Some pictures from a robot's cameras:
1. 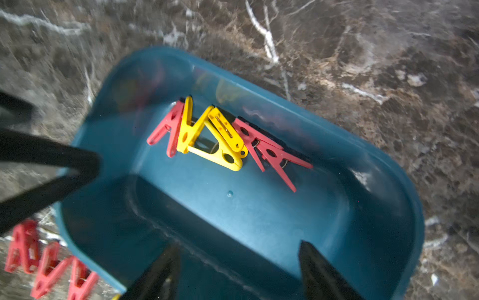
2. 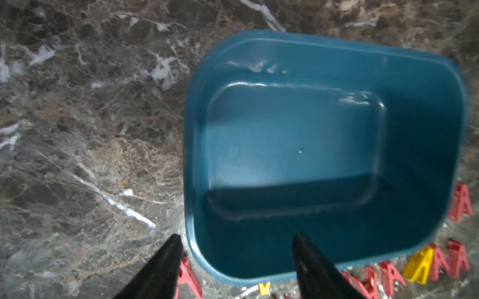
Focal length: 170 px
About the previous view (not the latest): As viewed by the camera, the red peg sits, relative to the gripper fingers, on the left.
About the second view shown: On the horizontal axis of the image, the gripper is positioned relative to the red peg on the left.
